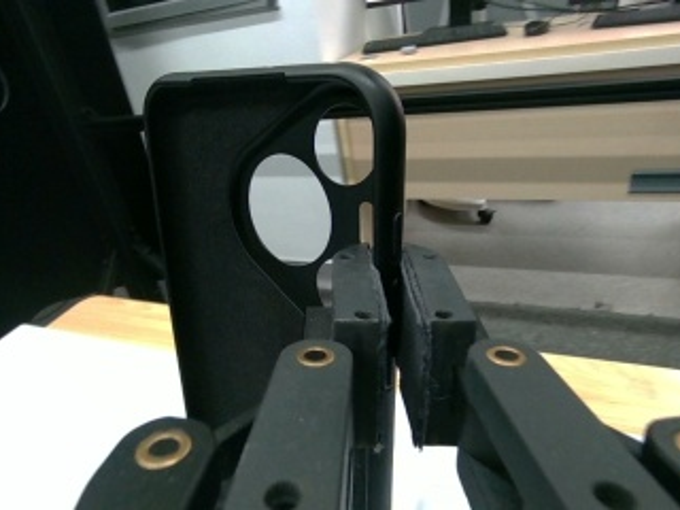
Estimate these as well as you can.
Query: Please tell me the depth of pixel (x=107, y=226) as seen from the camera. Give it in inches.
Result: ~58.8 inches
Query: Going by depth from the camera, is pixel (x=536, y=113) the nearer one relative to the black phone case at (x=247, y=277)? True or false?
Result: false
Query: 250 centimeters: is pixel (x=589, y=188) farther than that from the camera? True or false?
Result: false
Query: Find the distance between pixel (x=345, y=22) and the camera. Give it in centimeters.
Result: ~143.1 centimeters
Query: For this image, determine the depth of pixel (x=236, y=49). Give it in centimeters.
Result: ~137.3 centimeters
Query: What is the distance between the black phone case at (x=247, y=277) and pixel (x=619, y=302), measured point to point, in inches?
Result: ~60.3 inches
